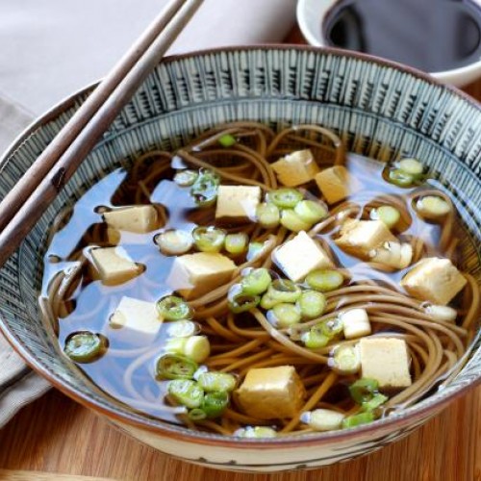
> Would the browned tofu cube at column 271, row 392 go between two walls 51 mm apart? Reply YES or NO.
YES
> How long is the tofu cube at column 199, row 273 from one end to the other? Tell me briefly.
Approximately 24 mm.
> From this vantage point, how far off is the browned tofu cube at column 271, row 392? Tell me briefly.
Looks like 373 mm.
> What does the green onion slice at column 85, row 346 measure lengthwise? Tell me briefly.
14 mm.
